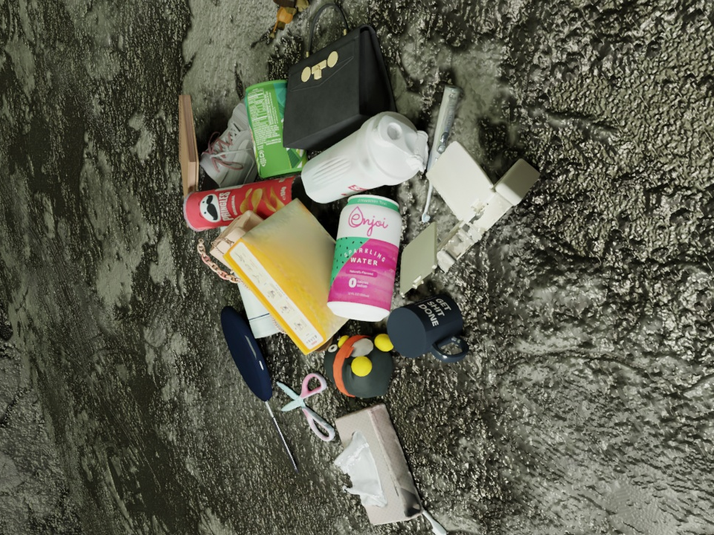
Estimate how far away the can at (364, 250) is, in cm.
95.9
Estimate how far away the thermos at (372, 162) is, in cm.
96.0
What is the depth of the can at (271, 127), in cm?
109.8
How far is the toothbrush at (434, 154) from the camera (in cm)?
89.6
